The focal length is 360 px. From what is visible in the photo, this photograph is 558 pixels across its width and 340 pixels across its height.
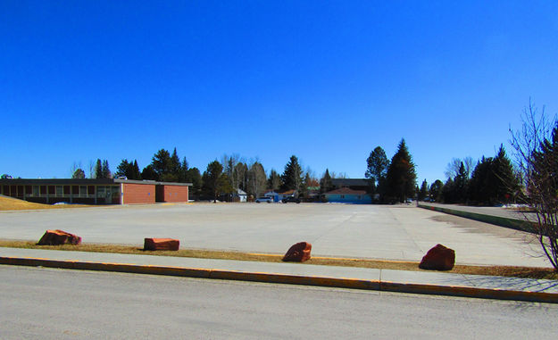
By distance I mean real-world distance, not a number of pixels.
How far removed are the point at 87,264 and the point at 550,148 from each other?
10819mm

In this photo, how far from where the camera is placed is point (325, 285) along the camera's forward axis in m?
7.24

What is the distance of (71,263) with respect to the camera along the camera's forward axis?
8.73 meters

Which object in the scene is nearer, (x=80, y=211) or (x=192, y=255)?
(x=192, y=255)

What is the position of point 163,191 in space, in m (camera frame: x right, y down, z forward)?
(-19.96, 3.71, 62.69)

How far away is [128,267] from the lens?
8.33 meters

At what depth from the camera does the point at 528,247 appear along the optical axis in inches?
519

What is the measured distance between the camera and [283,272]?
25.3 feet

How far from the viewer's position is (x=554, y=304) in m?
6.13

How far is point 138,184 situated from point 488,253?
52.1 meters

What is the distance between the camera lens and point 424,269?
27.2 feet

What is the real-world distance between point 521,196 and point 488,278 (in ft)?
7.48

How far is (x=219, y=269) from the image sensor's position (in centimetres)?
795

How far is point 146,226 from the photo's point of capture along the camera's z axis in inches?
782

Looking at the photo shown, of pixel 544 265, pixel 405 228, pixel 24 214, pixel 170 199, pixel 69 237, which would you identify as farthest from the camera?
pixel 170 199

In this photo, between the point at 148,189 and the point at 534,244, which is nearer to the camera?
the point at 534,244

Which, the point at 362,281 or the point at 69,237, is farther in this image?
the point at 69,237

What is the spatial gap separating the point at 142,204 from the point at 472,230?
1797 inches

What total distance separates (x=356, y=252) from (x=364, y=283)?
14.4 ft

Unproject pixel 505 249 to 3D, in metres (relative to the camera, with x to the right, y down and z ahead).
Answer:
(7.89, 2.77, 12.59)

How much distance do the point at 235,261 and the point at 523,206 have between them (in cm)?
697

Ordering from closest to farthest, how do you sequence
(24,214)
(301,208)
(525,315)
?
(525,315) < (24,214) < (301,208)

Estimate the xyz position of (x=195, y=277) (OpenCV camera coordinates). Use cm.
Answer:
(-182, 234, 785)
